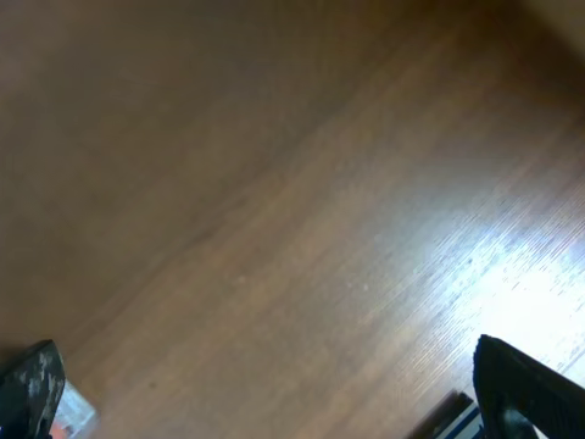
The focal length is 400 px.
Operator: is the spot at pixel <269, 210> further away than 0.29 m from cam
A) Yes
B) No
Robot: A)
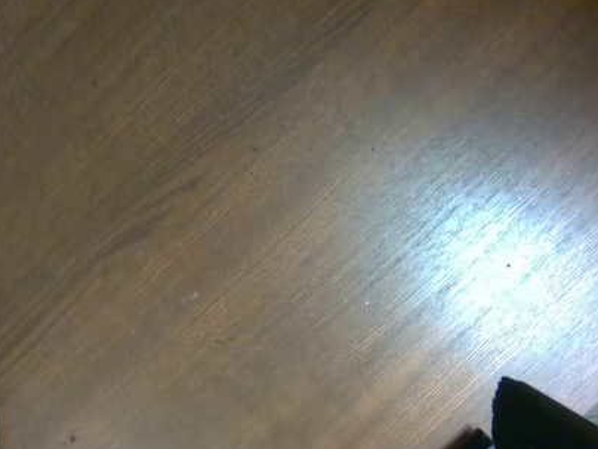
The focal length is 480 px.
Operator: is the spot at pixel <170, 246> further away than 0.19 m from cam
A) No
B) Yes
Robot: B)
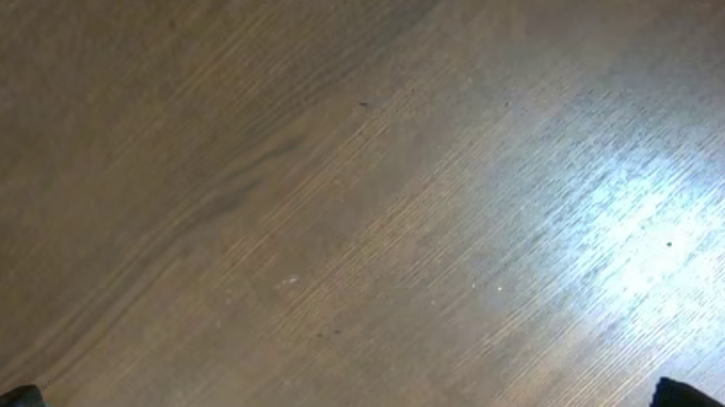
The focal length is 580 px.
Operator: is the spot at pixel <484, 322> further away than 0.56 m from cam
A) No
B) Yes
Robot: A)
